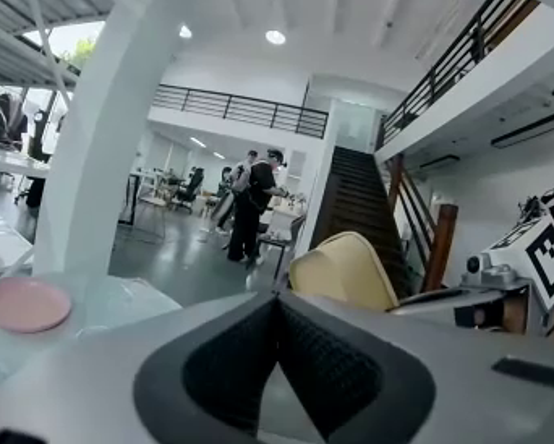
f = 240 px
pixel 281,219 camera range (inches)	124
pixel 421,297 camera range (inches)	10
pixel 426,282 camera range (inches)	99
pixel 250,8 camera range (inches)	207
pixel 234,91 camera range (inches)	252
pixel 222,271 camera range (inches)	109
